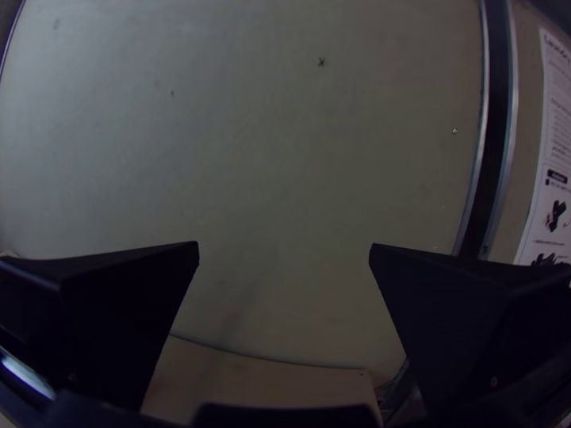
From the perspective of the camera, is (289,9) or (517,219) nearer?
(289,9)

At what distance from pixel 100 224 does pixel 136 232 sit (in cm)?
11.3

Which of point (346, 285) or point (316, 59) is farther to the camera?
point (346, 285)

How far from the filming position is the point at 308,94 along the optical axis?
1.560 ft

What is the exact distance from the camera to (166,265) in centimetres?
8.2

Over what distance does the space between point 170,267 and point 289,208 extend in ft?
1.453

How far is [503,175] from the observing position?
0.466 m

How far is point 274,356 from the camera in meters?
0.606

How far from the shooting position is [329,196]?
0.516m

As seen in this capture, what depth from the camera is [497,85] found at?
0.431 metres

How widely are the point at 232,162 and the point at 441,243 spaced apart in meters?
0.474

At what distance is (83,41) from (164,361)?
0.809m

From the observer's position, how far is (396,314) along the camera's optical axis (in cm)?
8.6

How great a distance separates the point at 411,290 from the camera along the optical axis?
78 mm

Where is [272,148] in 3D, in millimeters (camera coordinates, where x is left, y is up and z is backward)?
(25, 122, -501)

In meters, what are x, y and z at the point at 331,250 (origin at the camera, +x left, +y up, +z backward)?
(-0.091, -0.073, -0.539)

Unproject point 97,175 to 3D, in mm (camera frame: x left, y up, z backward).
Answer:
(446, 77, -530)

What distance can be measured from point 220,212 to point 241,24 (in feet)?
1.280

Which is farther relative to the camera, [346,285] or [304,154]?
[346,285]

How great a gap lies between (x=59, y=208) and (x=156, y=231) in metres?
0.335

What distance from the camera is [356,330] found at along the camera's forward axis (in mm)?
583
